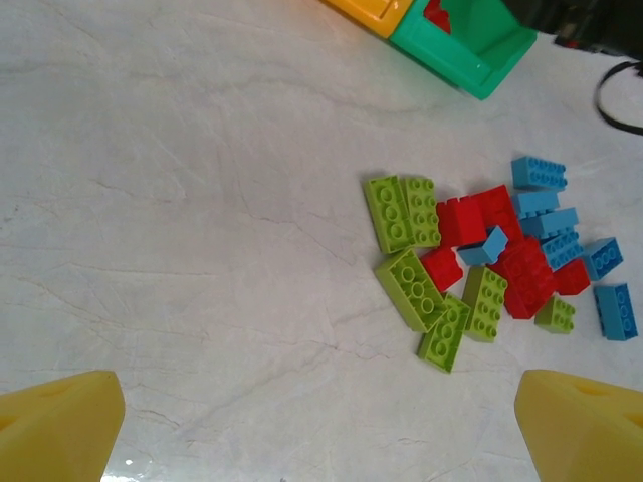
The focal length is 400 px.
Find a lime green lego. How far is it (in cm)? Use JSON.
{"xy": [485, 288], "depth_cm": 36.0}
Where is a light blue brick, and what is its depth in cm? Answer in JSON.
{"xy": [534, 175], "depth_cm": 41.7}
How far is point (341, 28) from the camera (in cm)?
35.8
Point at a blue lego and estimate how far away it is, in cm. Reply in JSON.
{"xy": [617, 318], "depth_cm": 45.0}
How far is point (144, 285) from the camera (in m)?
0.253
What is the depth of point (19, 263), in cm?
22.6
